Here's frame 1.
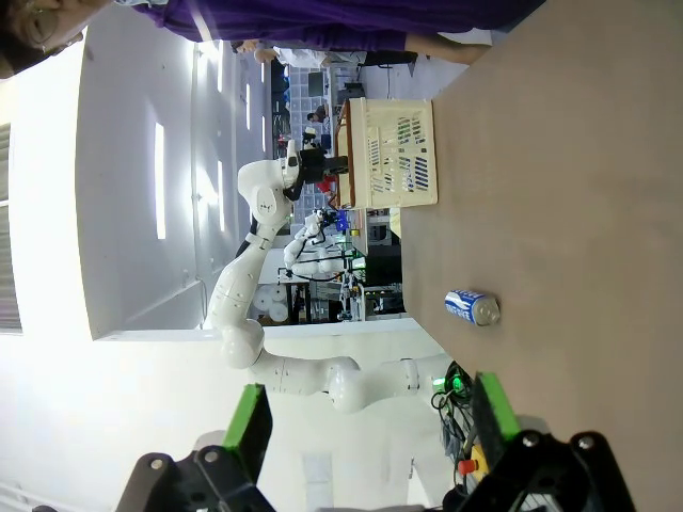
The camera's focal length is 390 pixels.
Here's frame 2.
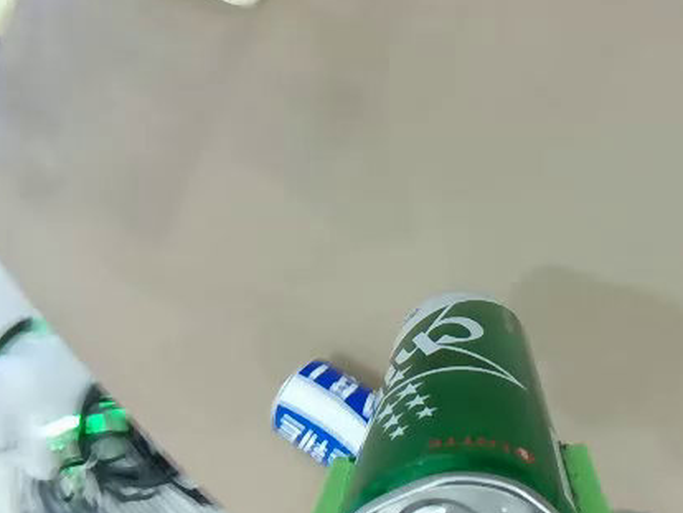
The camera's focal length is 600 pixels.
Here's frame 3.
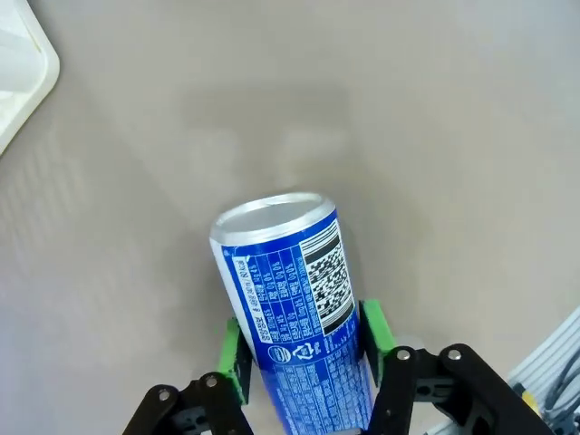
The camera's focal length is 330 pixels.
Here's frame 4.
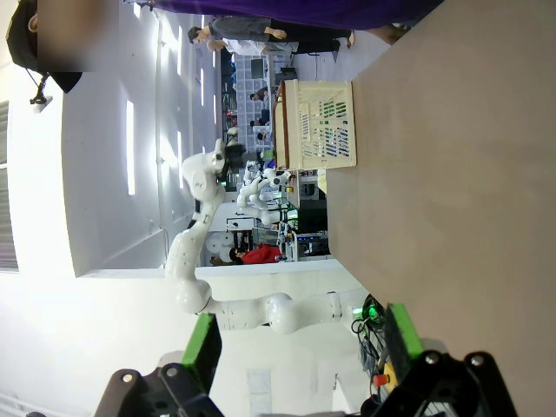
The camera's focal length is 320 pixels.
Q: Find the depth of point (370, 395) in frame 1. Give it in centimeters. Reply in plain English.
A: Relative to the camera, point (370, 395) in frame 1 sits at a depth of 105.6 centimetres.
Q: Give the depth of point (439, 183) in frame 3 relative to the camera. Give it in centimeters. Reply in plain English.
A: Point (439, 183) in frame 3 is at a depth of 16.1 centimetres.
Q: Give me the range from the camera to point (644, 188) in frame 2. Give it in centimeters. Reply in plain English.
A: The depth of point (644, 188) in frame 2 is 26.8 centimetres.
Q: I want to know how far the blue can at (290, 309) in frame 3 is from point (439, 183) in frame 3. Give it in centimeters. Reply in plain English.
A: The Euclidean distance from the blue can at (290, 309) in frame 3 to point (439, 183) in frame 3 measures 10.7 centimetres.
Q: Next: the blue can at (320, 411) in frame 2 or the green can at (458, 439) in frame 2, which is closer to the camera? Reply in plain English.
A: Looking at the blue can at (320, 411) in frame 2 and the green can at (458, 439) in frame 2, what sits nearer the lens is the green can.
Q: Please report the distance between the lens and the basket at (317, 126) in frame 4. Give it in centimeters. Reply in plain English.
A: The basket at (317, 126) in frame 4 is at a depth of 80.3 centimetres.
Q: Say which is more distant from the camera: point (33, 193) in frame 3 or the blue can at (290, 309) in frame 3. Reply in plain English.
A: When point (33, 193) in frame 3 and the blue can at (290, 309) in frame 3 are compared by camera distance, the farther is point (33, 193) in frame 3.
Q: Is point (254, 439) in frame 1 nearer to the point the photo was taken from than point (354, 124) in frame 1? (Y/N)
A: Y.
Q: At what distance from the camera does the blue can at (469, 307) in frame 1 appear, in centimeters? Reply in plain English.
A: The blue can at (469, 307) in frame 1 has a depth from the camera of 59.2 centimetres.
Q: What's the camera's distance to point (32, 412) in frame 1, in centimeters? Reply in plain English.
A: The camera is separated from point (32, 412) in frame 1 by 155.0 centimetres.
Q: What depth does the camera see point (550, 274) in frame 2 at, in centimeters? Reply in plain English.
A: The distance from the camera to point (550, 274) in frame 2 is 30.1 centimetres.
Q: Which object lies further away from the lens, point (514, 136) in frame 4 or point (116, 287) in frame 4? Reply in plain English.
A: Between point (514, 136) in frame 4 and point (116, 287) in frame 4, the one lying at greater depth is point (116, 287) in frame 4.
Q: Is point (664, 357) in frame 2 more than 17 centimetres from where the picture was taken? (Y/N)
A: Y.
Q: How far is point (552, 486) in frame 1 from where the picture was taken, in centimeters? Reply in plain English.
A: The camera is separated from point (552, 486) in frame 1 by 8.2 centimetres.
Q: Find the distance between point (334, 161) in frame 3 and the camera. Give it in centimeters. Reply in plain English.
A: Point (334, 161) in frame 3 is at a depth of 15.4 centimetres.
